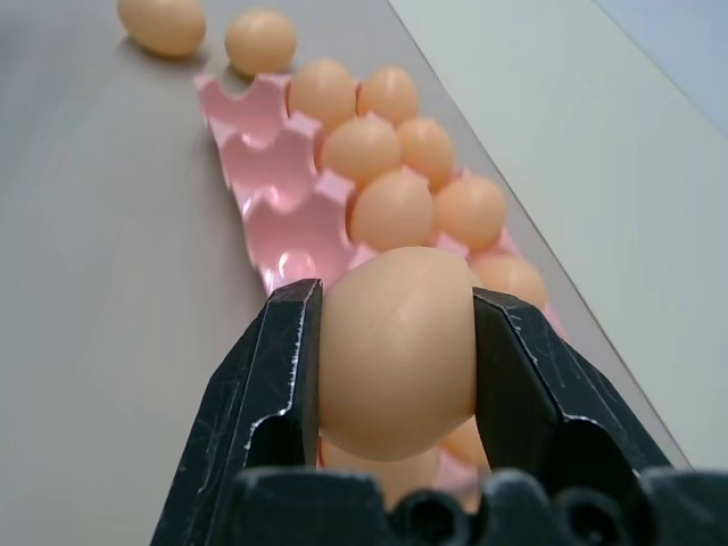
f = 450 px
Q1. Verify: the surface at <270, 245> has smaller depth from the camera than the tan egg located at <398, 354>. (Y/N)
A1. N.

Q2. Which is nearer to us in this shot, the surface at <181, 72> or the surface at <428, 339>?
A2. The surface at <428, 339>.

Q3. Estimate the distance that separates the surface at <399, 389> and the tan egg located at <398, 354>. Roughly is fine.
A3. 6 millimetres.

